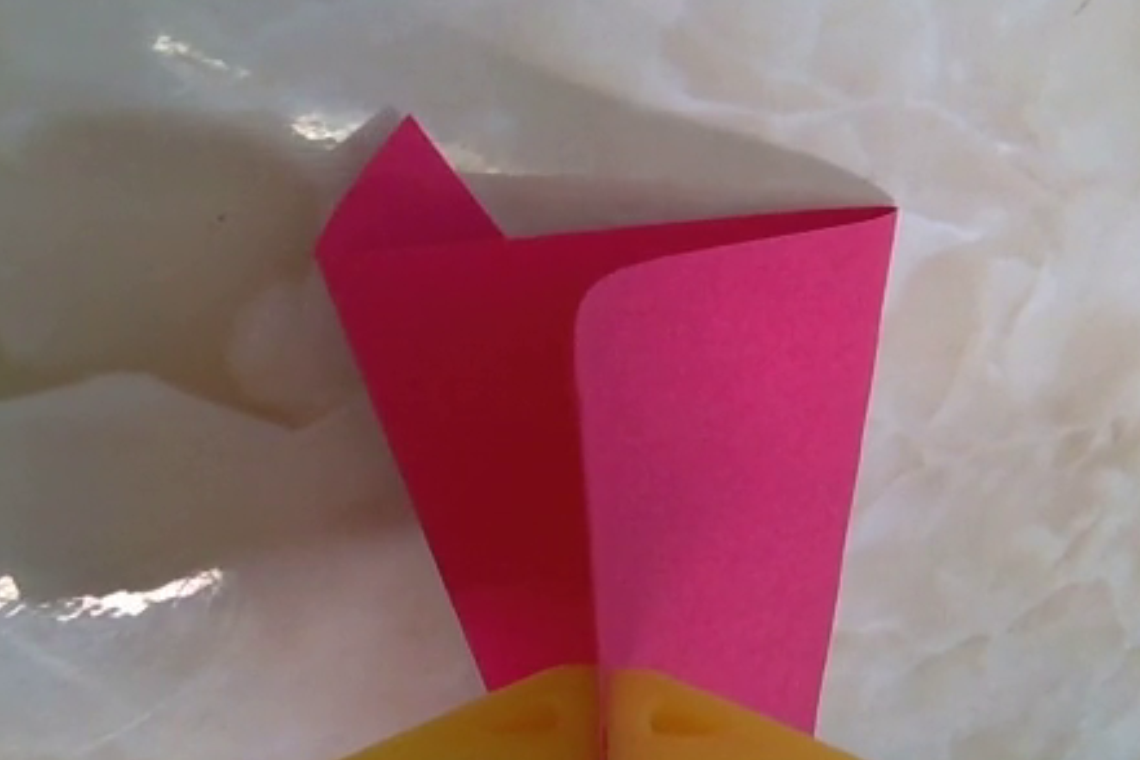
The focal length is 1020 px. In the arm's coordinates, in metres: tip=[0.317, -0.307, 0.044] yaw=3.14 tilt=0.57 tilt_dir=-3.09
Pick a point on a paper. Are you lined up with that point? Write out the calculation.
Paper: pixel (624, 409)
Going straight down, the gripper lands at: (510, 606)
Gap right in the picture ≈ 0.017 m
Gap up in the picture ≈ 0.018 m
Picture right, in the arm's axes = (cos(yaw), sin(yaw)) = (cos(3.14), sin(3.14)) = (-1.000, 0.002)
Picture up, in the arm's axes = (-sin(yaw), cos(yaw)) = (-0.002, -1.000)
Move = gap right × picture right + gap up × picture up = 0.017 × (-1.000, 0.002) + 0.018 × (-0.002, -1.000) = (-0.017, -0.018) m
Goal = tip + move = (0.317, -0.307) + (-0.017, -0.018) = (0.300, -0.325) m
Distance to move = √((-0.017)² + (-0.018)²) = 0.025 m
Lined up (within 0.02 m)? 0.025 ≥ 0.02, so no
